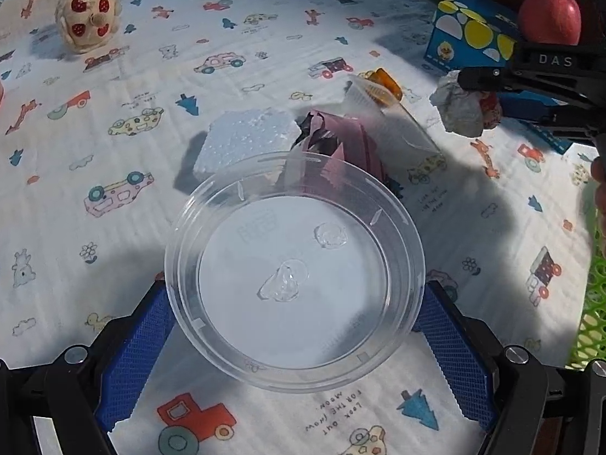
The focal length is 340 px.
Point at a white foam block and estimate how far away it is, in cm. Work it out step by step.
Location: (238, 136)
Edge pixels: (199, 152), (293, 118)
Size in pixels = sqrt((293 - 199)^2 + (152 - 118)^2) = 100 px
Physical size ≈ 6.8 cm
Distance from the camera = focal length * physical size / size in pixels = 340 * 6.8 / 100 = 23.1 cm
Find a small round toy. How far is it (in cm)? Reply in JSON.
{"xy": [89, 10], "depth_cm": 27.4}
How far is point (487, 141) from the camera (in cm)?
30.5
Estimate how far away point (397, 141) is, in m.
0.27
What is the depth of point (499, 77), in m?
0.18
